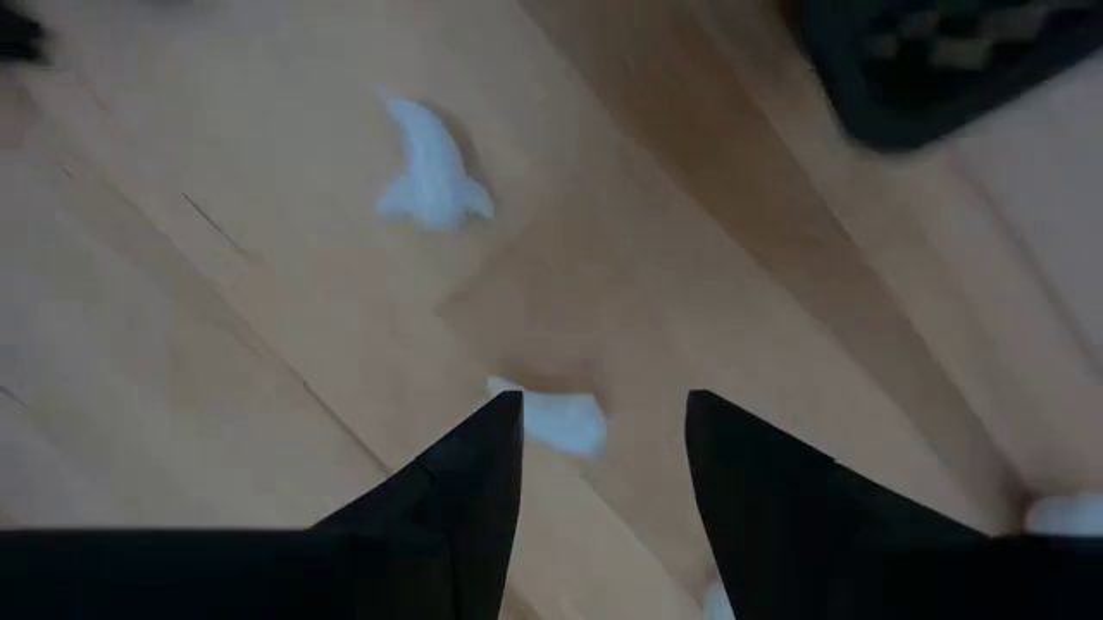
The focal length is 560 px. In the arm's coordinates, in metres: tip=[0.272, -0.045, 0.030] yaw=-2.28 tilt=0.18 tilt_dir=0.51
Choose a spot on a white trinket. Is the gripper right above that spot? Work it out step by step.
White trinket: at (555, 419)
Where the gripper would land: (624, 346)
Offset right in the image ≈ -0.017 m
Offset up in the image ≈ -0.021 m
Image right, in the arm's axes = (cos(yaw), sin(yaw)) = (cos(-2.28), sin(-2.28)) = (-0.651, -0.759)
Image up, in the arm's axes = (-sin(yaw), cos(yaw)) = (0.759, -0.651)
Move = offset right · image right + offset up · image up = -0.017 · (-0.651, -0.759) + (-0.021) · (0.759, -0.651) = (-0.005, 0.027) m
New position = tip + move = (0.272, -0.045) + (-0.005, 0.027) = (0.267, -0.018) m
Length of the move = √((-0.005)² + 0.027²) = 0.027 m
Lined up (within 0.02 m)? 0.027 ≥ 0.02, so no
